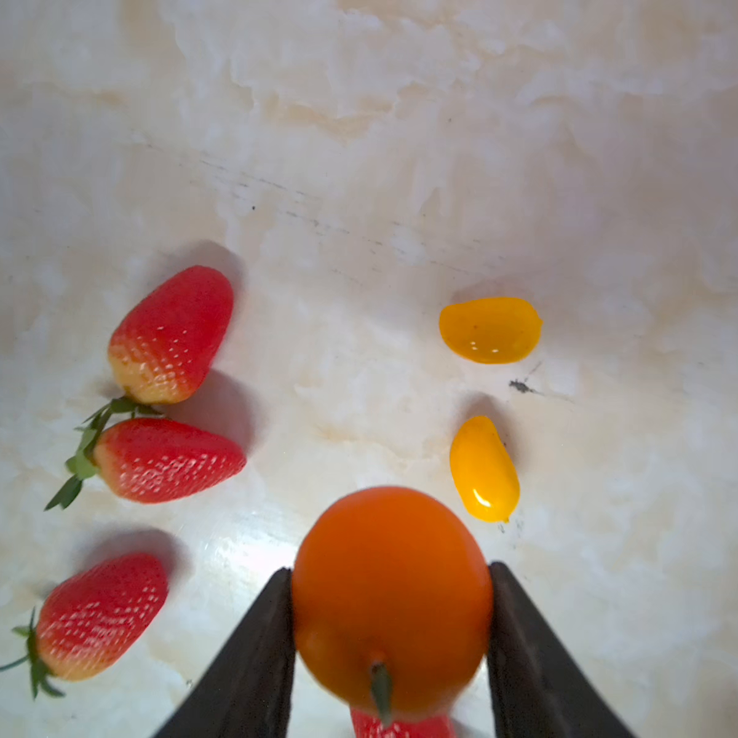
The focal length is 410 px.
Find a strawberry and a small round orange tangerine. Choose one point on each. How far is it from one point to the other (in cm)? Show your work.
Strawberry: pixel (101, 608), depth ≈ 17.6 cm
Small round orange tangerine: pixel (392, 585), depth ≈ 7.7 cm
Offset across the image ≈ 13.8 cm
Depth offset = 17.6 - 7.7 = 9.9 cm
Distance = √(offset across the image² + depth offset²) = √(13.8² + 9.9²) = 17.0 cm
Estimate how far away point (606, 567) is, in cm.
17.7
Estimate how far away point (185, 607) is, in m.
0.197
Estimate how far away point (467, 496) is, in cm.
16.5
